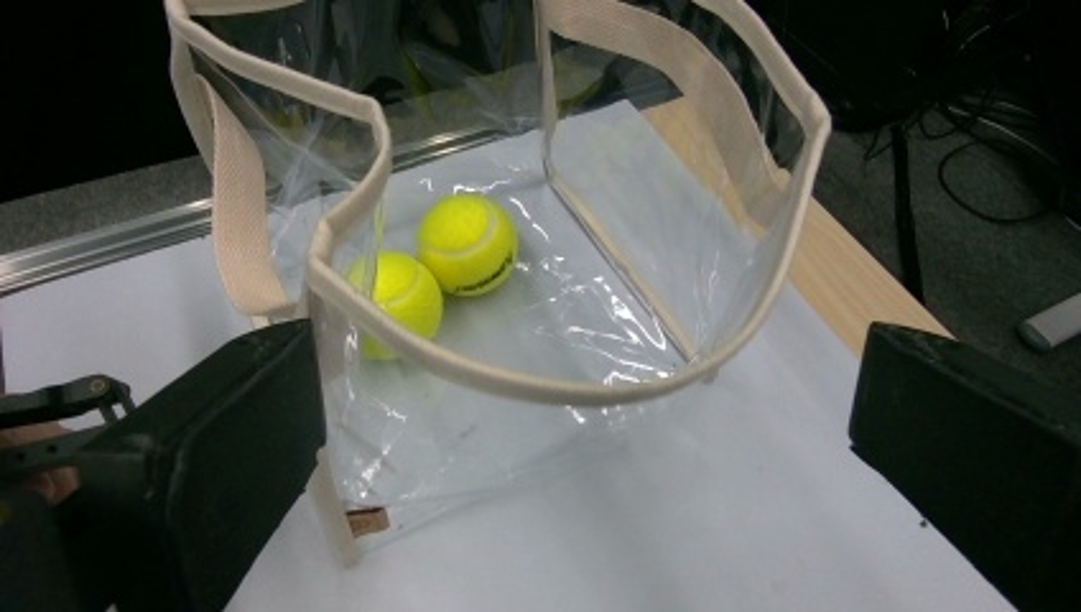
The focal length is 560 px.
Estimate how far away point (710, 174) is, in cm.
46.7
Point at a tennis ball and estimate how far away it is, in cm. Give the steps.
Pixel: (470, 243)
Endpoints: (469, 192), (469, 294)
Size in the image = 294 - 192 = 102 px
Real size: about 6.8 cm
Depth = focal length * real size / size in the image = 560 * 6.8 / 102 = 37.3 cm
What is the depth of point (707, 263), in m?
0.417
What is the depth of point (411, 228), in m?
0.420
